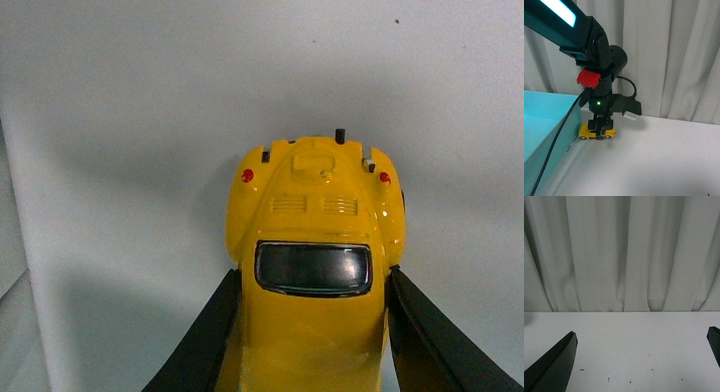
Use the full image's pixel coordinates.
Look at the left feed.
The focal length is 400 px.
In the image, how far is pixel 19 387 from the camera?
0.202 meters

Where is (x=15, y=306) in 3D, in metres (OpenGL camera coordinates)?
(-0.112, -0.050, -0.184)

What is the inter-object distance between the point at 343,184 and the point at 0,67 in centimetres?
12.2

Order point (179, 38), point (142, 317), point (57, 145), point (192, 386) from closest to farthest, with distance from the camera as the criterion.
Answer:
point (192, 386) → point (179, 38) → point (57, 145) → point (142, 317)

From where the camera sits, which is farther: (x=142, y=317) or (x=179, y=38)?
(x=142, y=317)

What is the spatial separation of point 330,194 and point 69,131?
0.335ft

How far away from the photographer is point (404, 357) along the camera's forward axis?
3.20 inches

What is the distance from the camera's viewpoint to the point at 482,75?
0.320ft

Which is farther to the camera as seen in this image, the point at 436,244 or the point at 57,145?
the point at 57,145

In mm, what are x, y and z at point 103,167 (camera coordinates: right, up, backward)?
(-58, 10, -147)

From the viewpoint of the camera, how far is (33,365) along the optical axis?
0.688ft

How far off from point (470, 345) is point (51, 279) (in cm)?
18.2

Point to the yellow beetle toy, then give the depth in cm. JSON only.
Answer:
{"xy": [313, 275], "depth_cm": 8.6}

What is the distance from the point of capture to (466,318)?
0.135m

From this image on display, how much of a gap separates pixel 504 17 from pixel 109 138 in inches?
4.78

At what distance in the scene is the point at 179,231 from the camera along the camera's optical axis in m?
0.152

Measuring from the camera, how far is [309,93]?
11.1 cm

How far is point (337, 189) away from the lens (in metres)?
0.091
